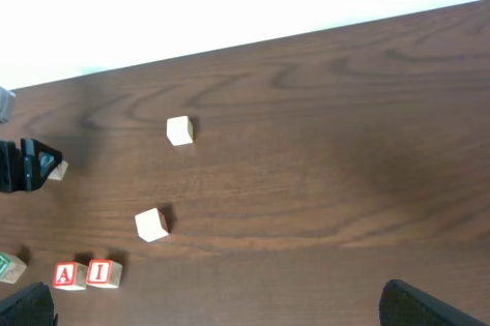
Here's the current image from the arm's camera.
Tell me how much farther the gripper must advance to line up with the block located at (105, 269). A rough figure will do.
approx. 262 mm
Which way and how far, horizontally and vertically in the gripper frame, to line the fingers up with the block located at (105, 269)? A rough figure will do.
133 mm left / 197 mm down
